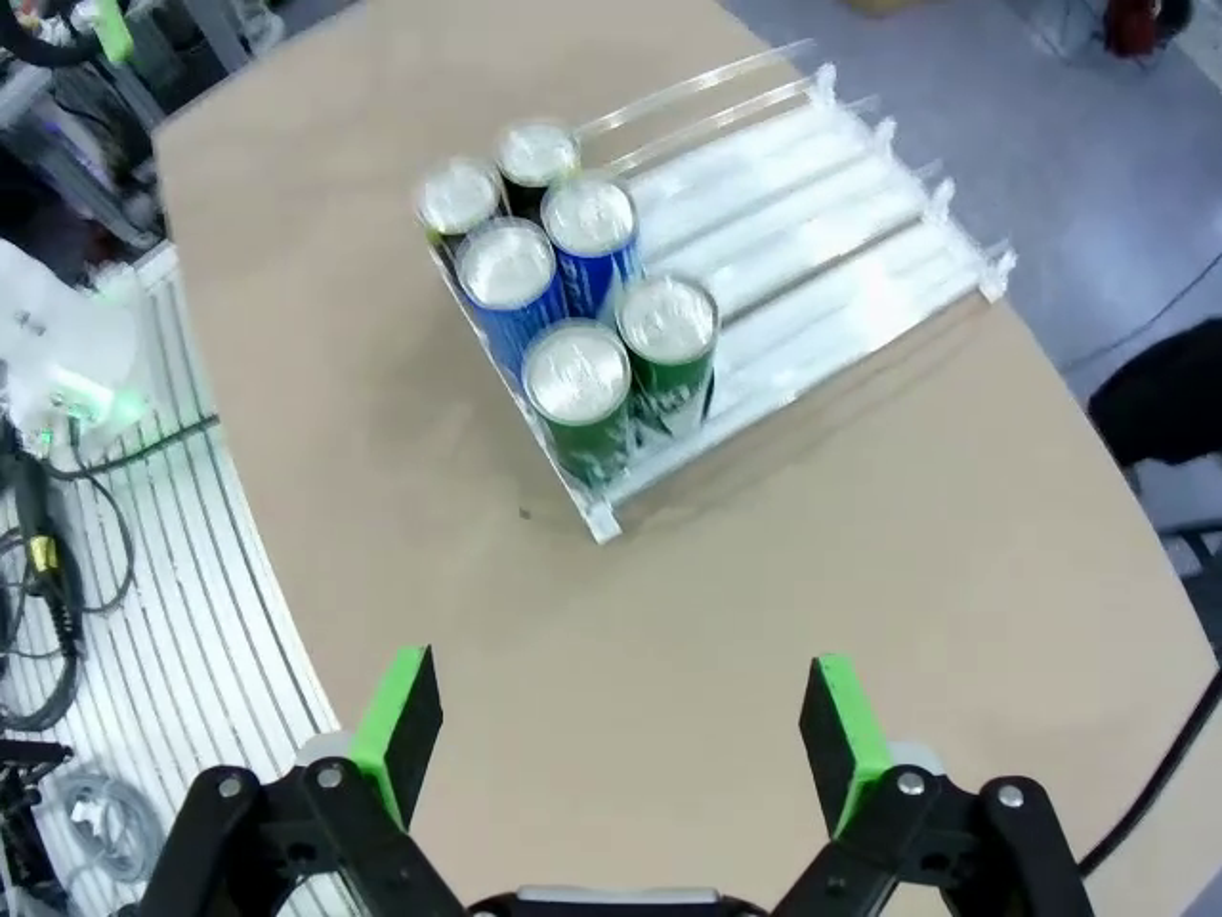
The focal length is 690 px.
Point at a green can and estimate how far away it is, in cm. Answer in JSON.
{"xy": [575, 371], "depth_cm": 33.0}
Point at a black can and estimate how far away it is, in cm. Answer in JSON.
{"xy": [537, 151], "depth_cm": 38.9}
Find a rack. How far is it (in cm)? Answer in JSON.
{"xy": [825, 247], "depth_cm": 49.2}
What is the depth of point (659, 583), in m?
0.441
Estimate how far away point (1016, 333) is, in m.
0.467
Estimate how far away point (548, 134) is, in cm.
39.3
